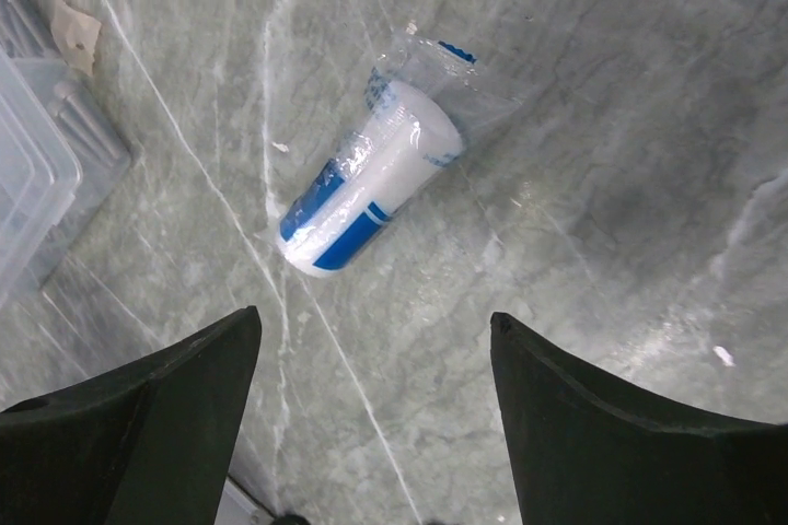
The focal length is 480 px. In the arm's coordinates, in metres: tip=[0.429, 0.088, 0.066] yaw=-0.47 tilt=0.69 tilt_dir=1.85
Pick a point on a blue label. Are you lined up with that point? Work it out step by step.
Blue label: pixel (328, 181)
Where the gripper would land if it went straight down: (442, 262)
Gap right in the image: about -0.033 m
Gap up in the image: about 0.036 m
Image right, in the arm's axes = (cos(yaw), sin(yaw)) = (cos(-0.47), sin(-0.47)) = (0.892, -0.453)
Image up, in the arm's axes = (-sin(yaw), cos(yaw)) = (0.453, 0.892)
Move = gap right * image right + gap up * image up = -0.033 * (0.892, -0.453) + 0.036 * (0.453, 0.892) = (-0.013, 0.047) m
New position = tip + move = (0.429, 0.088) + (-0.013, 0.047) = (0.416, 0.135) m
Length of the move = sqrt((-0.013)^2 + 0.047^2) = 0.049 m
Lined up (within 0.02 m)? 0.049 >= 0.02, so no
